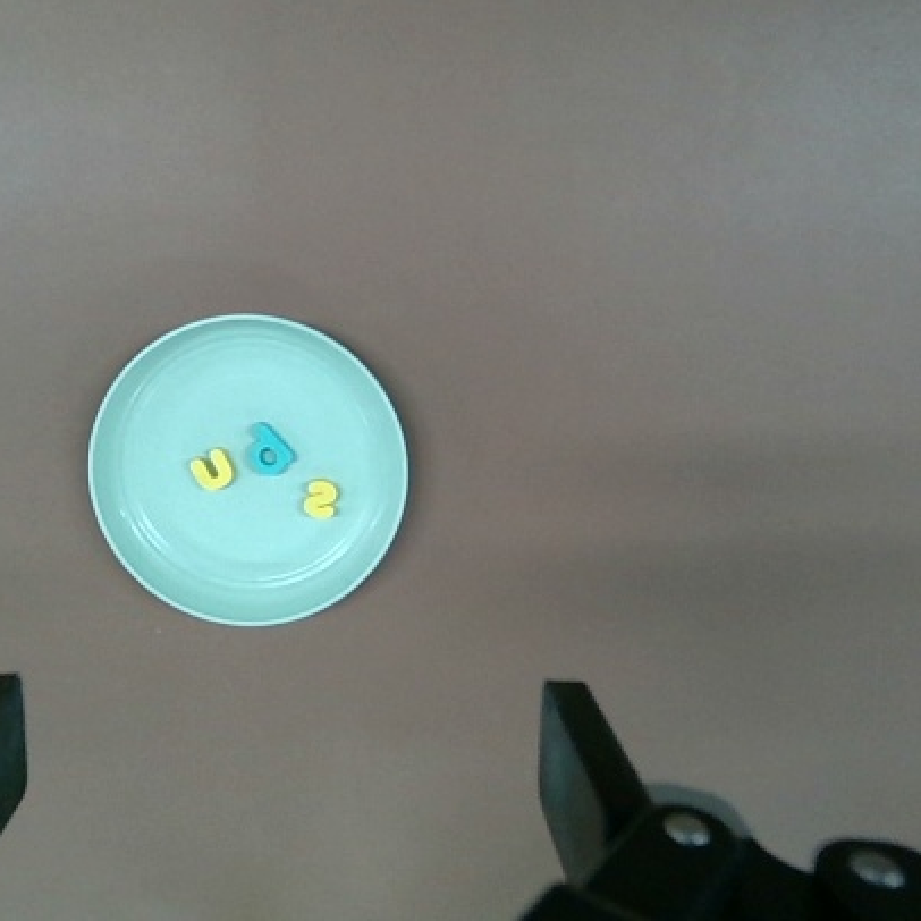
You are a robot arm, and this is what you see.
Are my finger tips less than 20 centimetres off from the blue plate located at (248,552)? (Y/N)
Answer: N.
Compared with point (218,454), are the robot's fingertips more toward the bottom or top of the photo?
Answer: Bottom.
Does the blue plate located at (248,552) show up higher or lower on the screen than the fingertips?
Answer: Higher.
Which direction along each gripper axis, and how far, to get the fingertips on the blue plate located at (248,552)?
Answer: Left: 5.1 centimetres, down: 9.9 centimetres, forward: 40.1 centimetres.
